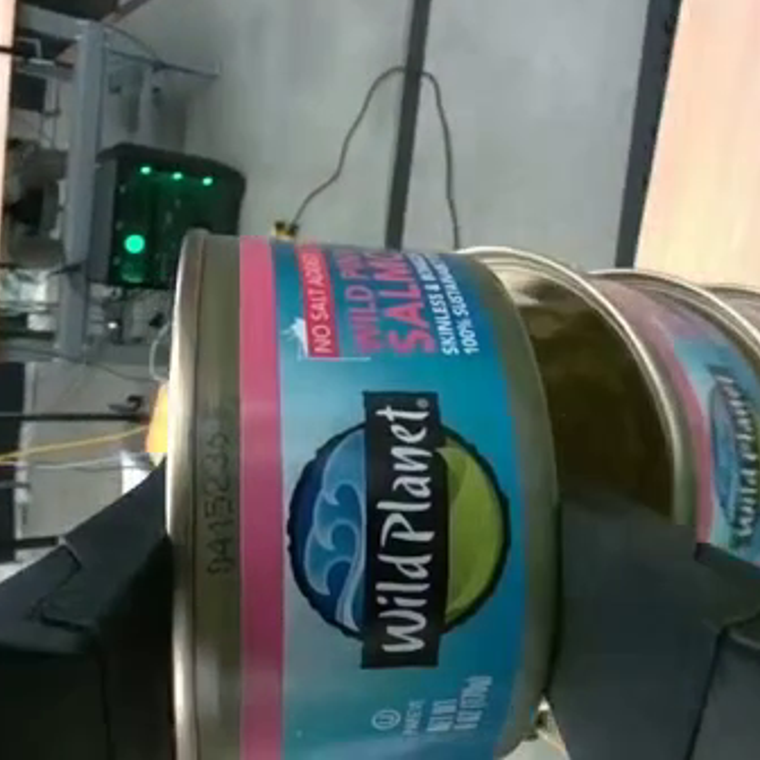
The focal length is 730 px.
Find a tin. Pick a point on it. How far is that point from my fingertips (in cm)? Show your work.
Where the fingertips would meet: at (351, 488), depth ≈ 11.0 cm
Tin: at (363, 485), depth ≈ 7.6 cm
Forward = object depth - fingertip depth = 7.6 - 11.0 = -3.4 cm
Right of the fingertips ≈ -0.2 cm
Down from the fingertips ≈ -0.6 cm
Distance = √(forward² + right² + down²) = √((-3.4)² + (-0.2)² + (-0.6)²) = 3.5 cm
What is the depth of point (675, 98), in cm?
32.3
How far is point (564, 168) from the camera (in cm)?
156.8
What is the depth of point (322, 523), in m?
0.075
